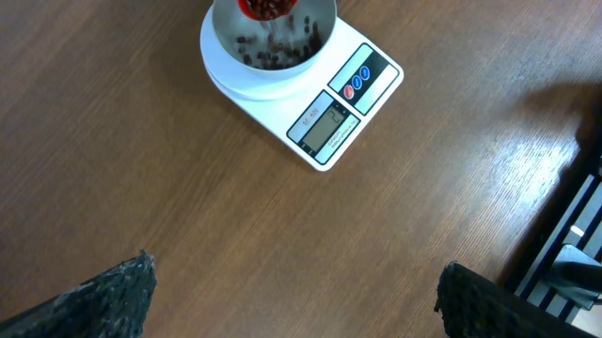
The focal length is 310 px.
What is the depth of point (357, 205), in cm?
34.5
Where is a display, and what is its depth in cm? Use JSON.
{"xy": [324, 127], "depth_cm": 34.1}
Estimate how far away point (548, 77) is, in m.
0.358
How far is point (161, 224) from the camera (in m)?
0.350
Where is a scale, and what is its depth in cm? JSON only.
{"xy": [316, 107], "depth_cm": 34.1}
